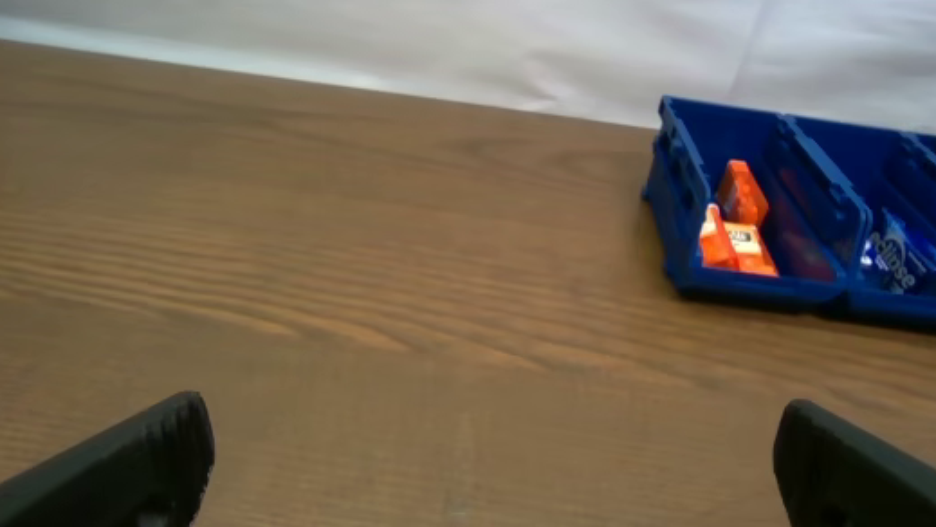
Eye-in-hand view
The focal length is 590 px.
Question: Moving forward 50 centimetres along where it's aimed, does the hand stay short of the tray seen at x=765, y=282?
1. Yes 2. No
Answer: 2. No

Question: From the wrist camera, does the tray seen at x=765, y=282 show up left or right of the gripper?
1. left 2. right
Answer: 2. right

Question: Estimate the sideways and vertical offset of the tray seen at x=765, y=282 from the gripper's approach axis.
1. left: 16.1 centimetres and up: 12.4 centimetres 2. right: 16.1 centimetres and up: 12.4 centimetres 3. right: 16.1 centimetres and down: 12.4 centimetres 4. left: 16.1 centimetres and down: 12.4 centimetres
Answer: 3. right: 16.1 centimetres and down: 12.4 centimetres

